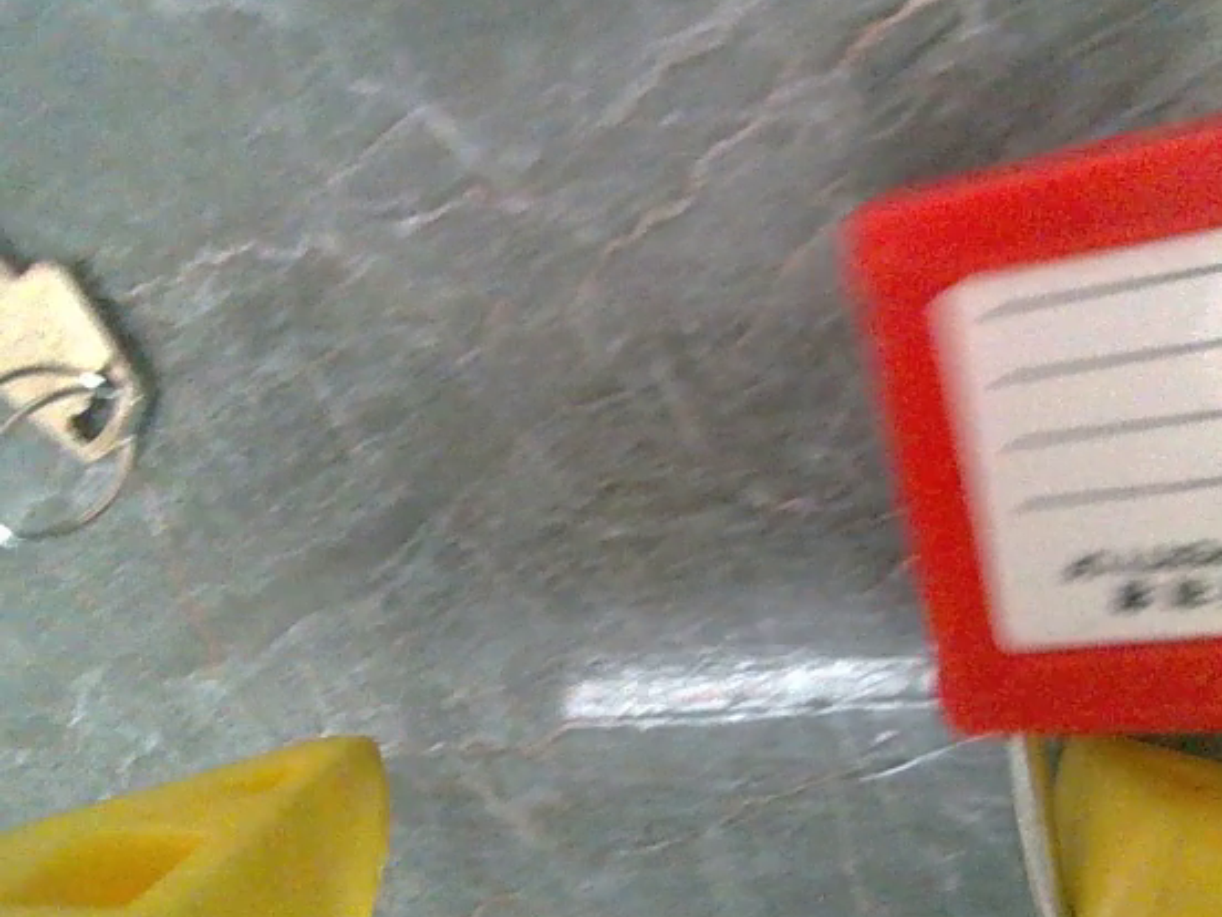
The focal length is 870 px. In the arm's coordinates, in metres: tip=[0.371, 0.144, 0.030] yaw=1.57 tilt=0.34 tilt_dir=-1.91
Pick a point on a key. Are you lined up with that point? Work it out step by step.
Key: pixel (56, 371)
Where the gripper would land: (751, 713)
Gap right in the image ≈ -0.097 m
Gap up in the image ≈ 0.037 m
Image right, in the arm's axes = (cos(yaw), sin(yaw)) = (cos(1.57), sin(1.57)) = (0.001, 1.000)
Image up, in the arm's axes = (-sin(yaw), cos(yaw)) = (-1.000, 0.001)
Move = gap right × image right + gap up × image up = -0.097 × (0.001, 1.000) + 0.037 × (-1.000, 0.001) = (-0.037, -0.097) m
New position = tip + move = (0.371, 0.144) + (-0.037, -0.097) = (0.334, 0.047) m
Length of the move = √((-0.037)² + (-0.097)²) = 0.104 m
Lined up (within 0.02 m)? 0.104 ≥ 0.02, so no
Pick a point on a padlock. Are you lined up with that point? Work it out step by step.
Padlock: pixel (1152, 417)
Where the gripper would land: (751, 713)
Gap right in the image ≈ 0.035 m
Gap up in the image ≈ 0.047 m
Image right, in the arm's axes = (cos(yaw), sin(yaw)) = (cos(1.57), sin(1.57)) = (0.001, 1.000)
Image up, in the arm's axes = (-sin(yaw), cos(yaw)) = (-1.000, 0.001)
Move = gap right × image right + gap up × image up = 0.035 × (0.001, 1.000) + 0.047 × (-1.000, 0.001) = (-0.047, 0.035) m
New position = tip + move = (0.371, 0.144) + (-0.047, 0.035) = (0.324, 0.179) m
Length of the move = √((-0.047)² + 0.035²) = 0.059 m
Lined up (within 0.02 m)? 0.059 ≥ 0.02, so no
